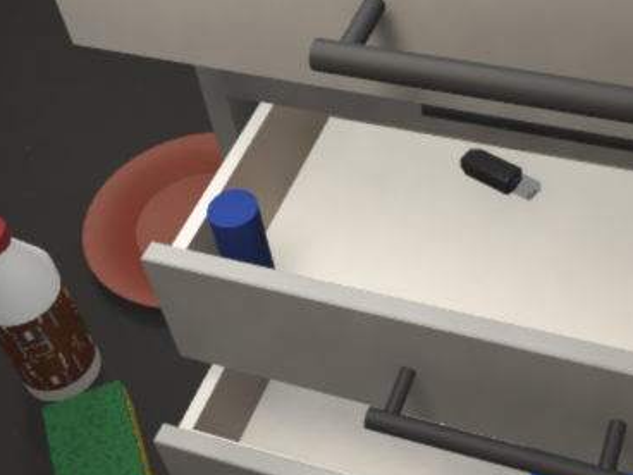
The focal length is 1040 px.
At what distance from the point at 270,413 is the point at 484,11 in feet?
1.284

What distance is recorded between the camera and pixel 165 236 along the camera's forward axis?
955 mm

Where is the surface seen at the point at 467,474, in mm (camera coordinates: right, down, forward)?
(91, 143, 626)

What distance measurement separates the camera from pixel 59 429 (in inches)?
31.42

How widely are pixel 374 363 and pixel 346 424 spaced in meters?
0.158

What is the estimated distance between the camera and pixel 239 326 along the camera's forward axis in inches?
21.10

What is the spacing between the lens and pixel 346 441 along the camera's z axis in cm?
65.3

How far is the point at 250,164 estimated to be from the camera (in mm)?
596

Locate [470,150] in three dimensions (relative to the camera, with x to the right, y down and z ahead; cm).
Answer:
(9.5, -5.4, 64.3)

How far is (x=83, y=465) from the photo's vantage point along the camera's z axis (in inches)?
30.48

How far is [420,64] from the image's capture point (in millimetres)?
326

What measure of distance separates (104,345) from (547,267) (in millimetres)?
437

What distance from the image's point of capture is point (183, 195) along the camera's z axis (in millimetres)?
986
